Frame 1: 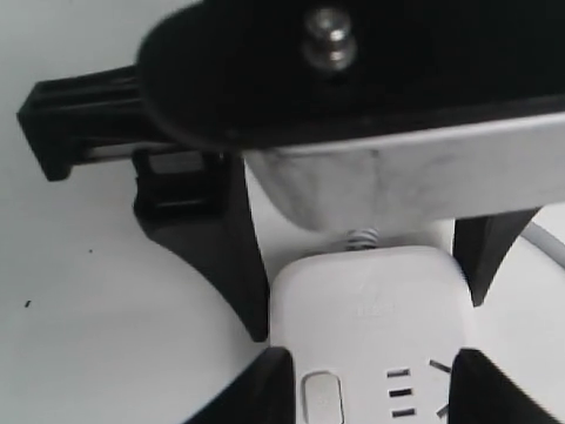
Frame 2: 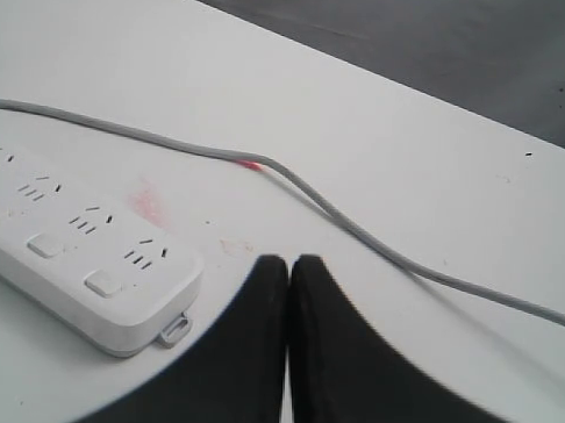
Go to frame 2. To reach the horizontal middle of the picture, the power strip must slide right.
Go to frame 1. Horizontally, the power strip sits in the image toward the right.
